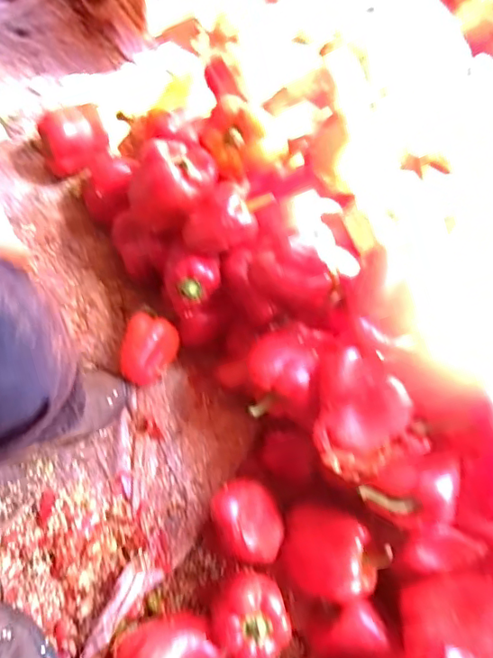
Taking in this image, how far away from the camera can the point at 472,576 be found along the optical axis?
634 millimetres

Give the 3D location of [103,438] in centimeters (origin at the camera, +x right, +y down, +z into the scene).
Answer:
(-20.3, 15.7, 72.9)

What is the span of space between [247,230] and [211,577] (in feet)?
1.464

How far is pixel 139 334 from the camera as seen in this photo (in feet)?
2.408

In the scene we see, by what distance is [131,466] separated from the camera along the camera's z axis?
0.720 m

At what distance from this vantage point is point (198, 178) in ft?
2.310

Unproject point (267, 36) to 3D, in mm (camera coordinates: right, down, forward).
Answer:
(20, -520, 1100)

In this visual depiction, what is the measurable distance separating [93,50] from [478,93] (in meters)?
0.614

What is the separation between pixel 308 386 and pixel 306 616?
297 mm

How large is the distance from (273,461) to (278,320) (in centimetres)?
18.1

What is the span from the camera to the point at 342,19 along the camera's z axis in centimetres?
115.0

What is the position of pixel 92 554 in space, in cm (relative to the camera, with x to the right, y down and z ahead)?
(-20.2, 29.5, 66.1)

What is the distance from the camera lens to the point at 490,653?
59.8cm

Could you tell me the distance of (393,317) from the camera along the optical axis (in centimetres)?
64.3

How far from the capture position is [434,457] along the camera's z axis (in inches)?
23.60

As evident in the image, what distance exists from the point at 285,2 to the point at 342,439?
2.678ft

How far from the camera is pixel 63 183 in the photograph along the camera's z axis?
872 millimetres
